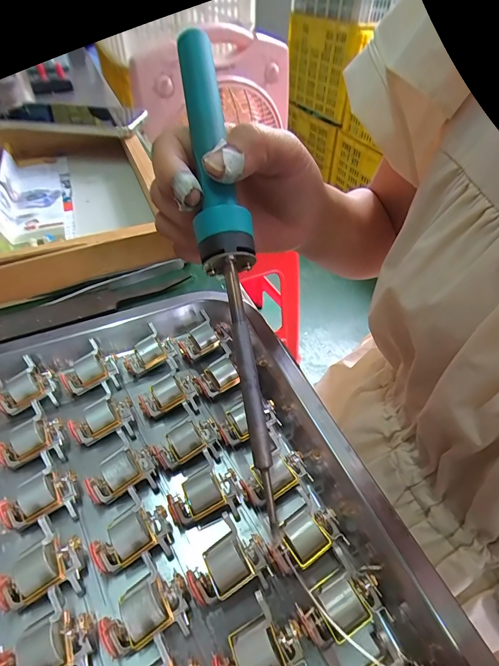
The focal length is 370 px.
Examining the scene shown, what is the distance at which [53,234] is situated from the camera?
343 mm

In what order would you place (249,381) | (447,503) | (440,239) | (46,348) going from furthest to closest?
1. (447,503)
2. (46,348)
3. (440,239)
4. (249,381)

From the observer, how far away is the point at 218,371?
220 mm

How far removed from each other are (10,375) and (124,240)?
0.403 feet

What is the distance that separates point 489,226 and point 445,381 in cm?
8.1

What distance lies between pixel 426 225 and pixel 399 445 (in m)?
0.172

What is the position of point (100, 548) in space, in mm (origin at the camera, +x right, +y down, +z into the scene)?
(-64, 92, 159)

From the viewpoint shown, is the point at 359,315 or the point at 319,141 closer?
the point at 359,315

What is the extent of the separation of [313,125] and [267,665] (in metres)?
2.259

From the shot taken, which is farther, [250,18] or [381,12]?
[381,12]

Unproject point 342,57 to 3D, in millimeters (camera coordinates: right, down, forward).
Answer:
(412, -1222, 1645)

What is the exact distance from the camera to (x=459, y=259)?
0.195m

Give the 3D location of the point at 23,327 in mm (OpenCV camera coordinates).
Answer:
(-157, -4, 258)

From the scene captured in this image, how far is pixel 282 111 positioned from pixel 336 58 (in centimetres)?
123.0

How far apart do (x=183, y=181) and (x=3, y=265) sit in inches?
6.70

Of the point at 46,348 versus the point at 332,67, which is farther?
the point at 332,67

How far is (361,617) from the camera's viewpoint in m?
0.140

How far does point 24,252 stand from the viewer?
10.47 inches

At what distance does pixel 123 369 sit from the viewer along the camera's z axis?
23.6 cm

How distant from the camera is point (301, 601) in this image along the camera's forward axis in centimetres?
14.6

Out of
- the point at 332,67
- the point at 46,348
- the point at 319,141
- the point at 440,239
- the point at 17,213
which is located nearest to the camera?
the point at 440,239

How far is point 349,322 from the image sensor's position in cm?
146.0

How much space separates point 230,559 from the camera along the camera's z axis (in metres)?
0.154
